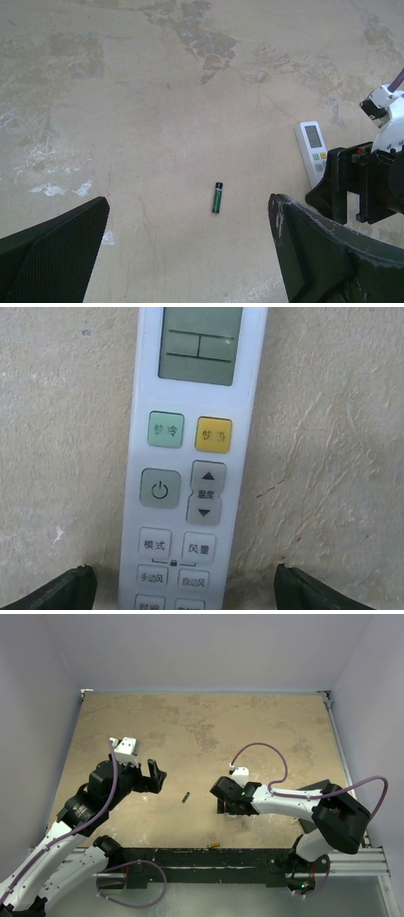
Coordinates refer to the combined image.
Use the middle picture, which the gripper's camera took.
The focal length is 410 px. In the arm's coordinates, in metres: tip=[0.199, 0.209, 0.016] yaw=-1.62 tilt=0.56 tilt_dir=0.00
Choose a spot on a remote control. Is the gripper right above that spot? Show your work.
Remote control: at (198, 459)
Where the gripper would land: (184, 574)
Gap right in the image ≈ 0.005 m
Gap up in the image ≈ 0.044 m
Image right, in the arm's axes = (cos(yaw), sin(yaw)) = (cos(-1.62), sin(-1.62)) = (-0.049, -0.999)
Image up, in the arm's axes = (-sin(yaw), cos(yaw)) = (0.999, -0.049)
Move = gap right * image right + gap up * image up = 0.005 * (-0.049, -0.999) + 0.044 * (0.999, -0.049) = (0.044, -0.007) m
Target = tip + move = (0.199, 0.209) + (0.044, -0.007) = (0.243, 0.202) m
Length of the move = sqrt(0.044^2 + (-0.007)^2) = 0.045 m
Lined up (within 0.02 m)? 0.045 >= 0.02, so no
